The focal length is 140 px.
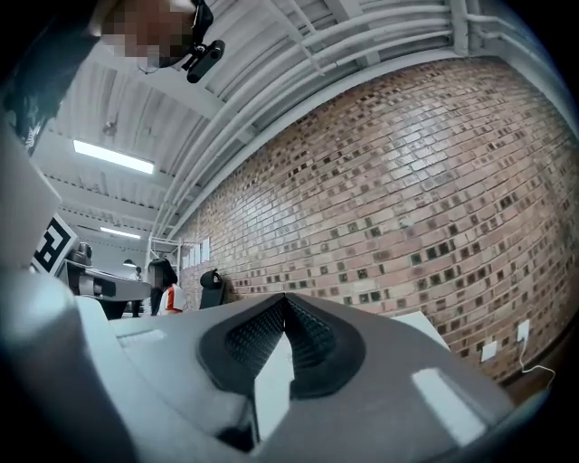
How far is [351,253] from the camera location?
611 mm

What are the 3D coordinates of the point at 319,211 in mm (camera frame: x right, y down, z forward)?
(176, -86, 752)

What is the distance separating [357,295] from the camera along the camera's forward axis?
1.801ft

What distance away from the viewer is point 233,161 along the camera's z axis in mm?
1508

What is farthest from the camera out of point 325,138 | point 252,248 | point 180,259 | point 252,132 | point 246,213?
point 180,259

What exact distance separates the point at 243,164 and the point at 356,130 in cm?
112.6

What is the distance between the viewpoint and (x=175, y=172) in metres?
1.801

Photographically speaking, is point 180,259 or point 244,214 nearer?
point 244,214

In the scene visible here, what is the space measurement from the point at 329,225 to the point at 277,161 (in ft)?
2.297

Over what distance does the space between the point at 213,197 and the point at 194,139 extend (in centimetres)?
84.9

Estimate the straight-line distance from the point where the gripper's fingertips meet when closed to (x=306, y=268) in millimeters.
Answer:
658

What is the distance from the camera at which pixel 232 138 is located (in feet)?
3.983

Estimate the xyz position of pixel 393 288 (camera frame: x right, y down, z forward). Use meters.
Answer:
(0.446, 0.263, 0.471)

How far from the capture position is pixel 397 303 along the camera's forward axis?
0.442m

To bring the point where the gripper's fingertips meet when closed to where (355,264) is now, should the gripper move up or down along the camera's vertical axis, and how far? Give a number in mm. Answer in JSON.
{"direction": "down", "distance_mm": 125}

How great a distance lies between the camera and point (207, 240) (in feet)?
4.861

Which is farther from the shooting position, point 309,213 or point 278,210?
point 278,210

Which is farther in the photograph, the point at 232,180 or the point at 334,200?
the point at 232,180

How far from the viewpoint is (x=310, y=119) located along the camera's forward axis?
940mm

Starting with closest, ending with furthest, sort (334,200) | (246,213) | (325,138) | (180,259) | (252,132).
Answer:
(334,200), (325,138), (246,213), (252,132), (180,259)

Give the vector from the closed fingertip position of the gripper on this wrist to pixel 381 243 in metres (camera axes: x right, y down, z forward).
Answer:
(0.422, 0.024, 0.434)

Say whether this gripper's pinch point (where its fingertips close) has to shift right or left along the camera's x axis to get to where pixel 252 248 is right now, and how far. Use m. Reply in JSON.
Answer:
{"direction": "left", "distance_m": 0.260}

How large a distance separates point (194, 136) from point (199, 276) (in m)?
1.796

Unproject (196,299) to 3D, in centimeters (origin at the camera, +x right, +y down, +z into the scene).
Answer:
(-117.6, 94.6, 144.4)

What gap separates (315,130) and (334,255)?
889 millimetres

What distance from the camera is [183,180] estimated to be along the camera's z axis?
1869 millimetres

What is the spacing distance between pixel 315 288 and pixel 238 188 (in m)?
1.147
